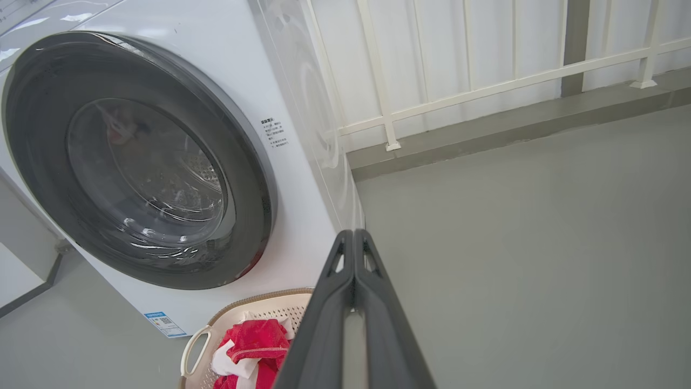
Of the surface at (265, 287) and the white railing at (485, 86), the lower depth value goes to the surface at (265, 287).
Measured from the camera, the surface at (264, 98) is 0.407 metres away.
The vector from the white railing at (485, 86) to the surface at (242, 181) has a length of 1.325 metres.
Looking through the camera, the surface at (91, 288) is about 1.308 metres away.
